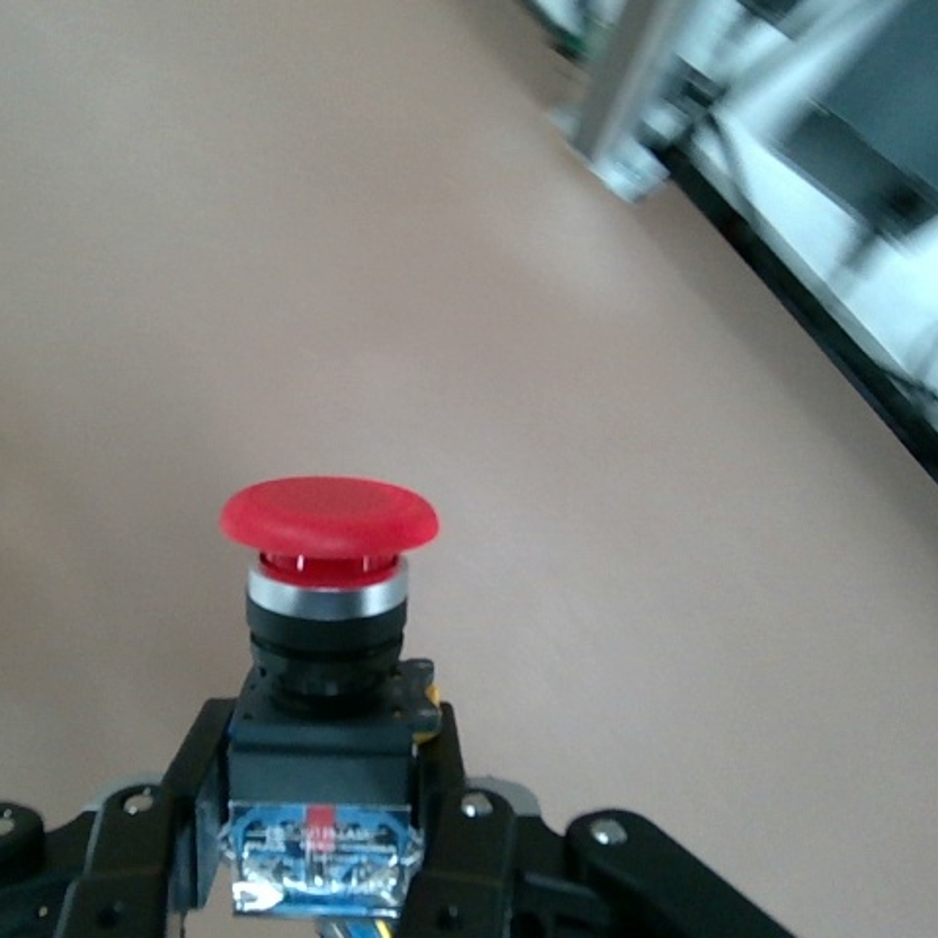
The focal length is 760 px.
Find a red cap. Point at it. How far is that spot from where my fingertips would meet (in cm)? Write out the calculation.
Where the fingertips would meet: at (332, 747), depth ~ 16.4 cm
Red cap: at (335, 532), depth ~ 13.1 cm
Forward = object depth - fingertip depth = 13.1 - 16.4 = -3.3 cm
Right of the fingertips ~ 0.3 cm
Down from the fingertips ~ -4.9 cm
Straight-line distance = sqrt(forward**2 + right**2 + down**2) = sqrt((-3.3)**2 + 0.3**2 + (-4.9)**2) = 5.9 cm
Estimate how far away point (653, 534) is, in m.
0.484
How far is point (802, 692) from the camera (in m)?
0.468
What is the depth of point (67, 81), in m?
0.537
